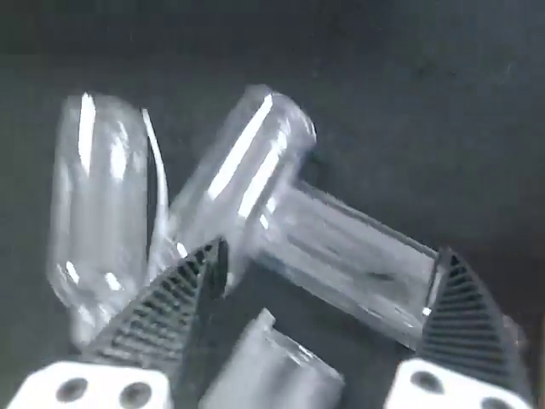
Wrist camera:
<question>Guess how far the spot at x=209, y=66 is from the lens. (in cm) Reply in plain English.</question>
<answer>The range from the camera to the spot at x=209, y=66 is 21.7cm.</answer>
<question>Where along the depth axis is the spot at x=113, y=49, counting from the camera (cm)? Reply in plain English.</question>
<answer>From where the picture was taken, the spot at x=113, y=49 is about 22.9cm away.</answer>
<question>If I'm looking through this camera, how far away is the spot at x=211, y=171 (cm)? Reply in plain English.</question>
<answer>Relative to the camera, the spot at x=211, y=171 sits at a depth of 19.7cm.</answer>
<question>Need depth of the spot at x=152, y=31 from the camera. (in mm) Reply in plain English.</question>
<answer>From where the picture was taken, the spot at x=152, y=31 is about 228mm away.</answer>
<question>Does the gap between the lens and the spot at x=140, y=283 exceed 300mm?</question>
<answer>no</answer>
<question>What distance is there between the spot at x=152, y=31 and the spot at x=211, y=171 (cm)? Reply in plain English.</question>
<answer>The real-world distance between the spot at x=152, y=31 and the spot at x=211, y=171 is approximately 9.9cm.</answer>
